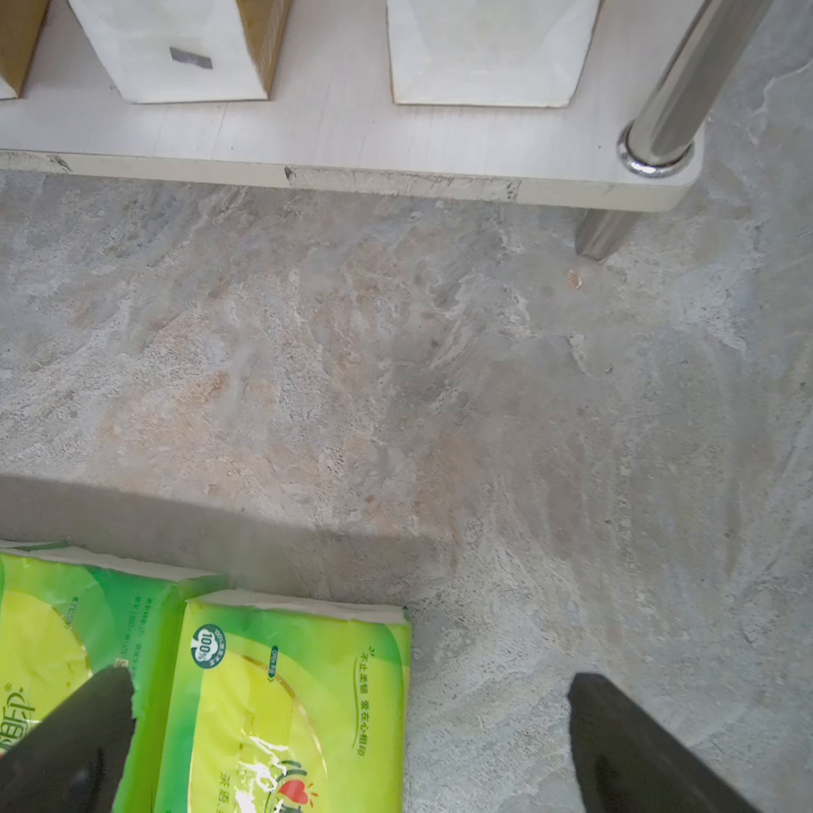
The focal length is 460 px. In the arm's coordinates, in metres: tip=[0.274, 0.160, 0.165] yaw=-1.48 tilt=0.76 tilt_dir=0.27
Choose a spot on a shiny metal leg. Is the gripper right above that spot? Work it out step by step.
Shiny metal leg: at (604, 227)
Where the gripper would land: (386, 634)
Error right in the picture ~ 0.118 m
Error up in the picture ~ 0.190 m
Picture right, in the arm's axes = (cos(yaw), sin(yaw)) = (cos(-1.48), sin(-1.48)) = (0.091, -0.996)
Picture up, in the arm's axes = (-sin(yaw), cos(yaw)) = (0.996, 0.091)
Move = error right * picture right + error up * picture up = 0.118 * (0.091, -0.996) + 0.190 * (0.996, 0.091) = (0.200, -0.100) m
Goal = tip + move = (0.274, 0.160) + (0.200, -0.100) = (0.474, 0.060) m
Length of the move = sqrt(0.200**2 + (-0.100)**2) = 0.224 m
Lined up (within 0.02 m)? 0.224 >= 0.02, so no
